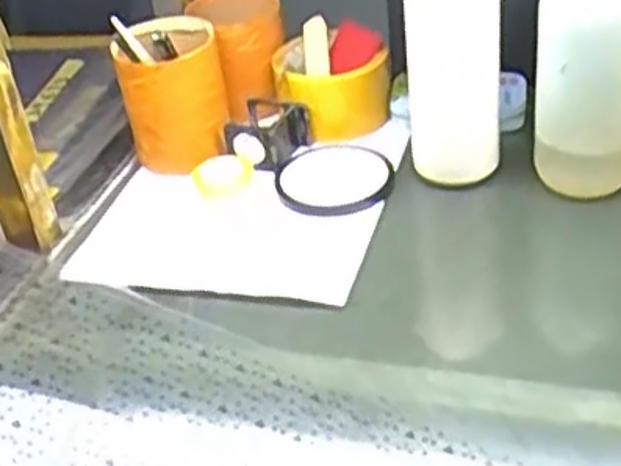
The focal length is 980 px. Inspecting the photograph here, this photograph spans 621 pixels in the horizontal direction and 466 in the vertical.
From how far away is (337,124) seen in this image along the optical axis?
0.817 meters

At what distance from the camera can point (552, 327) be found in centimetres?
79.6

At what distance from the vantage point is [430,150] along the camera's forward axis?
0.741m

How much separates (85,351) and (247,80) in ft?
1.417

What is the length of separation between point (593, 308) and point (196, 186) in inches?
12.94

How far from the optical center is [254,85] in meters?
0.853

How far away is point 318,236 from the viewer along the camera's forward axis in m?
0.804

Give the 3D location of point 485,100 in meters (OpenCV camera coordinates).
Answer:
(0.128, -0.096, 0.724)

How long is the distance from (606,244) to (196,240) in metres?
0.315

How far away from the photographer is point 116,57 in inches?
30.39

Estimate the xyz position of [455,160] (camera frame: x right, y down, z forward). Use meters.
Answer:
(0.109, -0.054, 0.738)

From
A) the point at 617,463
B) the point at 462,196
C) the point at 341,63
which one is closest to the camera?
the point at 617,463

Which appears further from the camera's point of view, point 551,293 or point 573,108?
point 551,293

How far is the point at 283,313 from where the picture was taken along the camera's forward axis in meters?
0.635

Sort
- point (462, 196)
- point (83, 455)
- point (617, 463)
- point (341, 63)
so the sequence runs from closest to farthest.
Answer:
point (83, 455) < point (617, 463) < point (462, 196) < point (341, 63)

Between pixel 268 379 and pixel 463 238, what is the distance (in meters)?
0.324

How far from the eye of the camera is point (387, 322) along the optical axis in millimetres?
637

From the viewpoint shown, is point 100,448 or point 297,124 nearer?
point 100,448

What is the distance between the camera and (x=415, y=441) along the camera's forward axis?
17.68 inches

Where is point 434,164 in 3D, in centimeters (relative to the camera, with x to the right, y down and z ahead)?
(9.3, -5.1, 74.4)

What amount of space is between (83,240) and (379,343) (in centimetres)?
25.6

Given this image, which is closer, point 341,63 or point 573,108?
point 573,108

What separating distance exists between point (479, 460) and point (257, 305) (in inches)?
9.16
